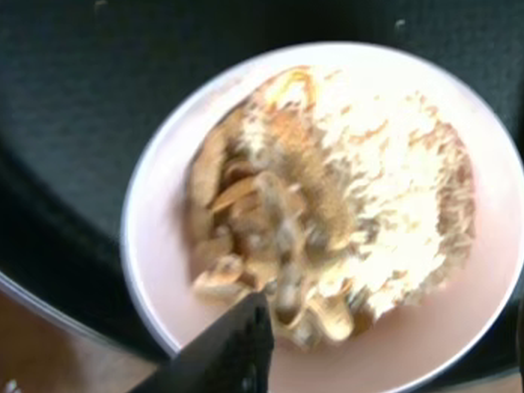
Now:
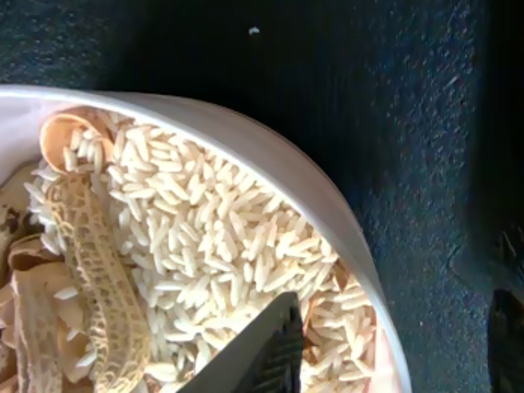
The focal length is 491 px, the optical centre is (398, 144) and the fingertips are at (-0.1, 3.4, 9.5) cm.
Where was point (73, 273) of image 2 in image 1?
[291, 177]
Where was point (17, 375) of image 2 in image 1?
[250, 245]
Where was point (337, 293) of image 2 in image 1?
[457, 188]
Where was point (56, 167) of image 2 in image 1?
[268, 107]
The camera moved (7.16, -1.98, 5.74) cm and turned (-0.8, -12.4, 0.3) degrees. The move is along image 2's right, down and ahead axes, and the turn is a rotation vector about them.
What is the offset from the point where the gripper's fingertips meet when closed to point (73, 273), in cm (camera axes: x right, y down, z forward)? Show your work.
Match in image 1: (291, 177)
Lens distortion: small
Without the rotation = (291, 177) rotated by (0.8, 12.4, -0.3) degrees = (399, 170)
Parallax in x = 399 - 73 = 326 px
Pixels from centre = 399 - 398 = 1 px
Depth = (focal length × move right - pixels from centre × move ahead) / parallax = (491 × 7.16 - 1 × 5.74) / 326 = (3515.56 - 5.74) / 326 = 3509.82 / 326 = 10.8 cm
Right of the camera ≈ -7.3 cm
Down from the camera ≈ 2.9 cm
Offset = (right, down, depth) - fingertips = (-7.3, 2.9, 10.8) - (-0.1, 3.4, 9.5) = (-7.2, -0.5, 1.3) cm
Between the fingers? no
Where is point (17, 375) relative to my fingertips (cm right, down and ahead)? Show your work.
Match in image 1: (250, 245)
Lens distortion: small
Without the rotation = (250, 245) rotated by (0.8, 12.4, -0.3) degrees = (361, 234)
Parallax in x = 361 - 17 = 344 px
Pixels from centre = 361 - 398 = -37 px
Depth = (focal length × move right - pixels from centre × move ahead) / parallax = (491 × 7.16 - (-37) × 5.74) / 344 = (3515.56 - (-212.38)) / 344 = 3727.94 / 344 = 10.8 cm
Right of the camera ≈ -8.5 cm
Down from the camera ≈ 5.2 cm
Offset = (right, down, depth) - fingertips = (-8.5, 5.2, 10.8) - (-0.1, 3.4, 9.5) = (-8.4, 1.8, 1.3) cm
Between the fingers? no
